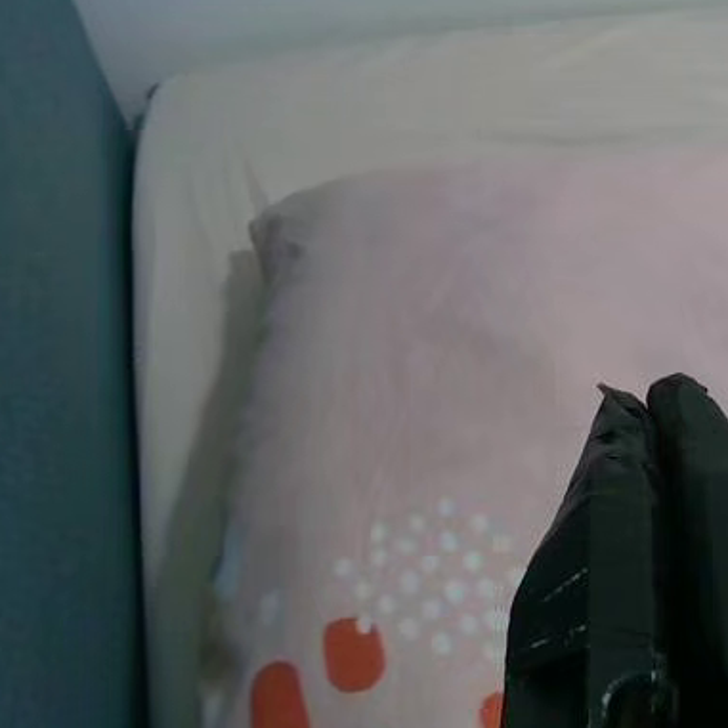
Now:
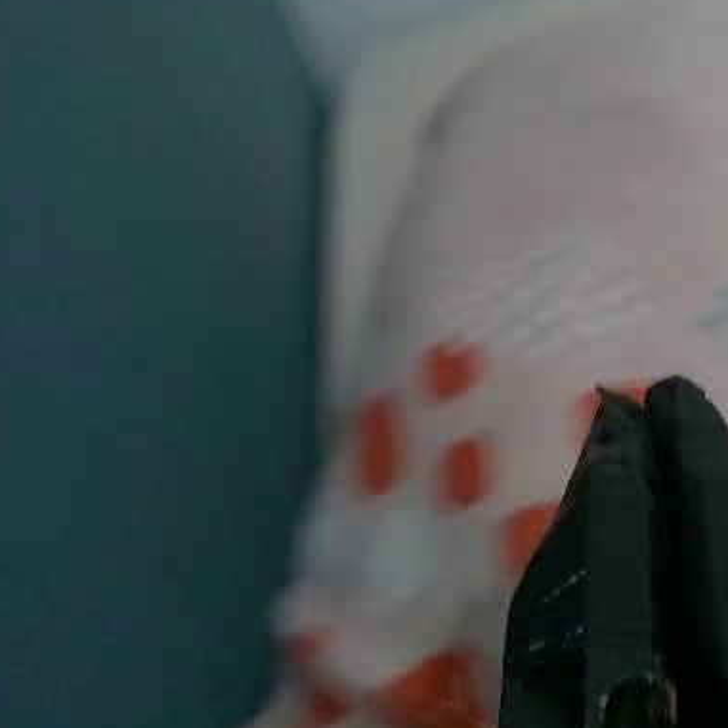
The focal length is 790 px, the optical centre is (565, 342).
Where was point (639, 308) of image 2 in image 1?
hidden
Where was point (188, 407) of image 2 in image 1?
[30, 630]
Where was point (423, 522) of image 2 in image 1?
out of view
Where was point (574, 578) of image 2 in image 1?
on the gripper
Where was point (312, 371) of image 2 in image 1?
[132, 512]
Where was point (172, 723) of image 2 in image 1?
out of view
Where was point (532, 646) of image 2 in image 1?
on the gripper
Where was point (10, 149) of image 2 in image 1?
out of view
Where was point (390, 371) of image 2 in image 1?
[299, 666]
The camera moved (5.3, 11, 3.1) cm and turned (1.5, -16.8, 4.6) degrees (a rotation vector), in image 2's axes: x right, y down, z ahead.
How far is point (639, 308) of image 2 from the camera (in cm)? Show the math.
Match in image 1: hidden, so can't triangulate
Depth by eye ≈ 22.3 cm
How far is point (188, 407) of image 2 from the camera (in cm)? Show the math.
Match in image 1: (30, 630)
Lens distortion: small
Corrected for the turn = (30, 630) rotated by (-1.5, 16.8, -4.6) degrees = (337, 643)
Disparity in y = 643 - 407 = 236 px
Pixels from centre = 643 - 342 = 301 px
Depth = (focal length × move down - pixels from centre × move ahead) / disparity = (790 × 11 - 301 × 3.1) / 236 = (8690 - 933.1) / 236 = 7756.9 / 236 = 32.9 cm
